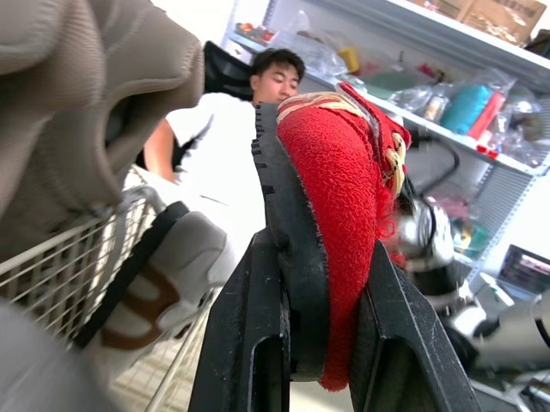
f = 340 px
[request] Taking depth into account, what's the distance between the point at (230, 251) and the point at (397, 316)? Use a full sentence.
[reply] The Euclidean distance from the point at (230, 251) to the point at (397, 316) measures 0.16 m.
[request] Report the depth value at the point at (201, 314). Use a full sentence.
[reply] The distance from the camera to the point at (201, 314) comes out to 0.21 m.
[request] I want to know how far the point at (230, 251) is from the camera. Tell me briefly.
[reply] The camera depth at the point at (230, 251) is 0.21 m.
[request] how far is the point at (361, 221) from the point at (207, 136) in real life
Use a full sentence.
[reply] A straight line from the point at (207, 136) to the point at (361, 221) would be 1.07 m long.
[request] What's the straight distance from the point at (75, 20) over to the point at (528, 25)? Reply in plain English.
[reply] Straight-line distance, the point at (75, 20) to the point at (528, 25): 1.74 m.
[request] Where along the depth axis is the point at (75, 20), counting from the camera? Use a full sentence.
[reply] The point at (75, 20) lies at roughly 0.08 m from the camera.
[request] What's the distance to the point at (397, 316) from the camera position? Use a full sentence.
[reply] The range from the camera to the point at (397, 316) is 0.06 m.
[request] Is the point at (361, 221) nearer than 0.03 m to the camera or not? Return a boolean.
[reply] false
